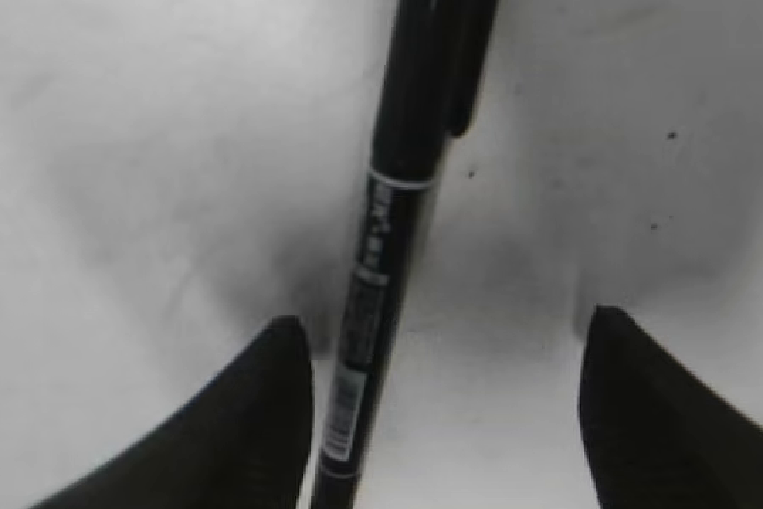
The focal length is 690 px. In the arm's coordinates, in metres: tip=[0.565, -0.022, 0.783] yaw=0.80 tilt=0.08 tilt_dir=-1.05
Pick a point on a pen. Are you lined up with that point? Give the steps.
Pen: at (404, 233)
Spot straight below the gripper: (449, 330)
Gap right in the image ≈ -0.007 m
Gap up in the image ≈ 0.026 m
Image right, in the arm's axes = (cos(yaw), sin(yaw)) = (cos(0.80), sin(0.80)) = (0.697, 0.717)
Image up, in the arm's axes = (-sin(yaw), cos(yaw)) = (-0.717, 0.697)
Move = gap right · image right + gap up · image up = -0.007 · (0.697, 0.717) + 0.026 · (-0.717, 0.697) = (-0.024, 0.013) m
Goal = tip + move = (0.565, -0.022) + (-0.024, 0.013) = (0.541, -0.009) m
Distance to move = √((-0.024)² + 0.013²) = 0.027 m
Lined up (within 0.02 m)? 0.027 ≥ 0.02, so no
